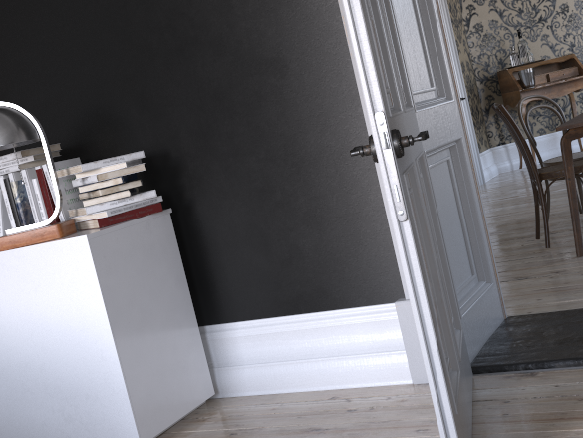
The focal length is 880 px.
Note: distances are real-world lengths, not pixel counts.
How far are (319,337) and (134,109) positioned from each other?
4.25ft

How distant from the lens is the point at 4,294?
11.7 feet

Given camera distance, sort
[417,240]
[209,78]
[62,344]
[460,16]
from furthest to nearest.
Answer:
[460,16]
[209,78]
[62,344]
[417,240]

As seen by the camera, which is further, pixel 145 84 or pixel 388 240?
pixel 145 84

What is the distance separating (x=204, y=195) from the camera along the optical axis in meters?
3.84

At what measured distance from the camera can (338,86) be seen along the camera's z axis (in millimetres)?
3464

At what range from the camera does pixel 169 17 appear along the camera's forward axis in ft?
12.3

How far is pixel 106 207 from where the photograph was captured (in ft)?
11.9

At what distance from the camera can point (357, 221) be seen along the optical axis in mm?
3541

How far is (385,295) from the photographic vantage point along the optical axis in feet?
11.6

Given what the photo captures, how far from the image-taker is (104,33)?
391 centimetres

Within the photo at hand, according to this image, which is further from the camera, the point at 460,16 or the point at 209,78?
the point at 460,16

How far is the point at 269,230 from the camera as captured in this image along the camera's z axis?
373cm

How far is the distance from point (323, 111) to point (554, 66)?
25.6 ft

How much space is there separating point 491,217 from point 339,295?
4.07m

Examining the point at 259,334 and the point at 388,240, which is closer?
the point at 388,240

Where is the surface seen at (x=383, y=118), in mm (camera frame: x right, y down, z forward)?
(241, -264, 2321)

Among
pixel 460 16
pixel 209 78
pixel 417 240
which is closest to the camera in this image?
pixel 417 240

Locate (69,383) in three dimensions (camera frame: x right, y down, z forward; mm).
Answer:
(-884, 654, 3514)

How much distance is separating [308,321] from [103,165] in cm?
107

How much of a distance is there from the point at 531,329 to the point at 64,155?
226cm

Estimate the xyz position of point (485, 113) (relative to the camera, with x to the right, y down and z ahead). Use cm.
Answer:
(235, -128, 1068)

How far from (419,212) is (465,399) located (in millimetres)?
644
